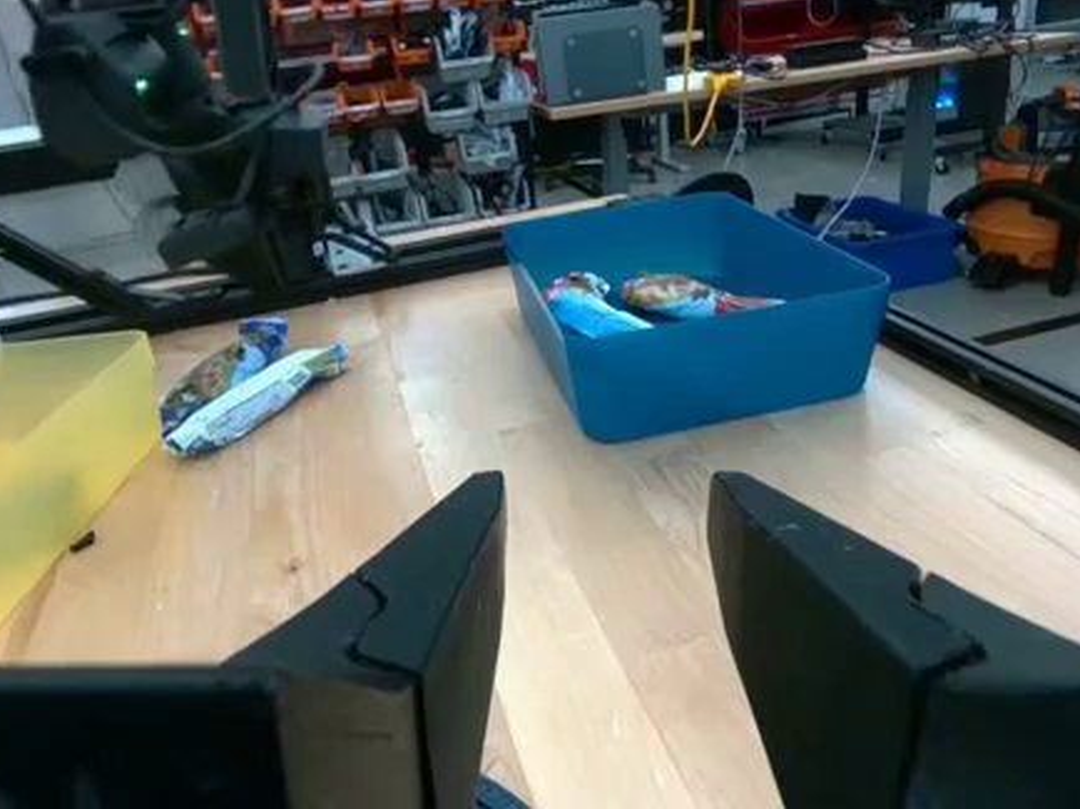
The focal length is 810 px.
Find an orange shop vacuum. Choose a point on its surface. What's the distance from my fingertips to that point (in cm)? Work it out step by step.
Where the fingertips would meet: pixel (607, 502), depth ≈ 10.9 cm
Orange shop vacuum: pixel (1043, 207), depth ≈ 234.1 cm
Ahead = object depth - fingertip depth = 234.1 - 10.9 = 223.2 cm
Right of the fingertips ≈ 149.1 cm
Down from the fingertips ≈ -47.4 cm
Straight-line distance = √(ahead² + right² + down²) = √(223.2² + 149.1² + (-47.4)²) = 272.6 cm
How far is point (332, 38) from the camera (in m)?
2.00
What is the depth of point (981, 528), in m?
0.35
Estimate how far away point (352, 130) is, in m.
2.08
